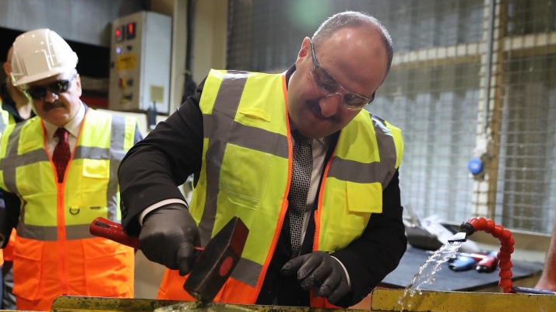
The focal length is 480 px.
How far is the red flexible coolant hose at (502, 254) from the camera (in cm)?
125.0
